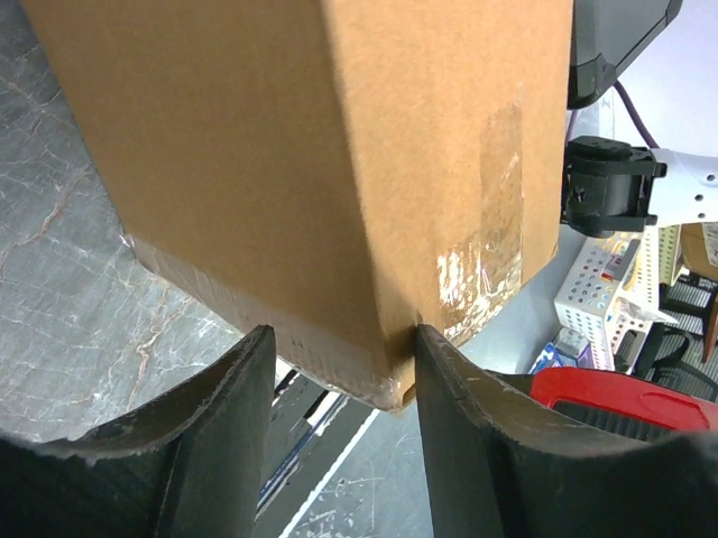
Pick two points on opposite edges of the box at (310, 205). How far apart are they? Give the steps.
Real size: about 20.8 cm
Endpoints: (114, 205), (559, 205)
Size in the image = 559 - 114 = 445 px
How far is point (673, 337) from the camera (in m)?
3.73
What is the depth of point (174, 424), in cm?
7.5
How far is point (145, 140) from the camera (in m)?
0.18
